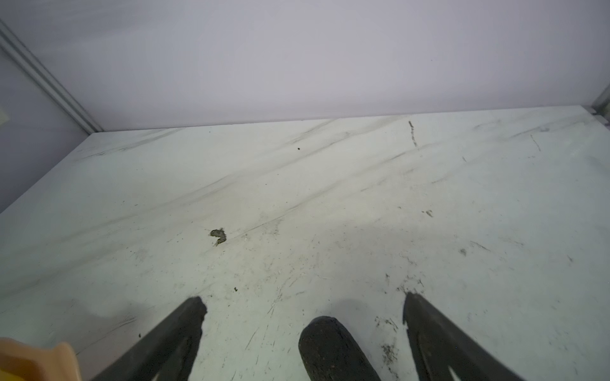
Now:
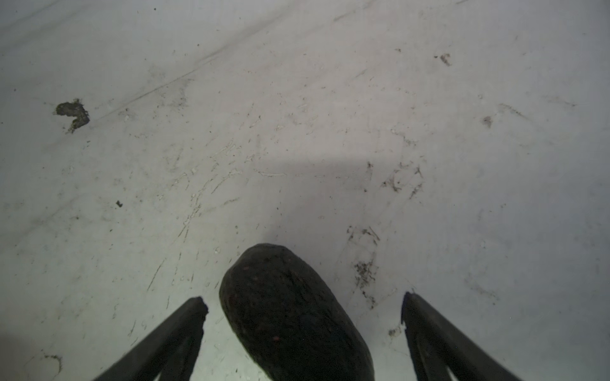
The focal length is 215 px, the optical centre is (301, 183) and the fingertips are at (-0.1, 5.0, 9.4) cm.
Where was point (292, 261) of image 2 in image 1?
[341, 325]
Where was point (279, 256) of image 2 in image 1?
[333, 321]
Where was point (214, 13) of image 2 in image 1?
[296, 186]
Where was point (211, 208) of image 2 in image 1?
[288, 296]
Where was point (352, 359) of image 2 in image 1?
out of view
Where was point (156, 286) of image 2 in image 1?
[251, 347]
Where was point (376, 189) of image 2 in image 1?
[392, 292]
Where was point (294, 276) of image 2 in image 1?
[342, 333]
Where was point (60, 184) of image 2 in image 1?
[205, 275]
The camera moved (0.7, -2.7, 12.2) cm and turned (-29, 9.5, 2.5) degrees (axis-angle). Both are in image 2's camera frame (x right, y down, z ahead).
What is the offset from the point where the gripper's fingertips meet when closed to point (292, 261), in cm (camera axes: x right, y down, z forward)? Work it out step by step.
Match in image 1: (341, 325)
Lens distortion: small, but non-square pixels can throw off triangulation
Depth ≈ 11.0 cm
Right of the camera ≈ -0.4 cm
Down from the camera ≈ 3.7 cm
Offset = (right, down, depth) − fingertips = (-0.4, 3.7, 11.0) − (-0.1, 5.0, 9.4) = (-0.3, -1.3, 1.6) cm
Would closing now pinch that exact spot? no
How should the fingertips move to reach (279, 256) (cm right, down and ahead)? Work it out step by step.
Match in image 1: (333, 321)
Lens distortion: small, but non-square pixels can throw off triangulation
Depth ≈ 11.0 cm
Right of the camera ≈ -1.1 cm
Down from the camera ≈ 3.5 cm
Offset = (right, down, depth) − fingertips = (-1.1, 3.5, 11.0) − (-0.1, 5.0, 9.4) = (-1.0, -1.5, 1.6) cm
Would closing now pinch that exact spot? no
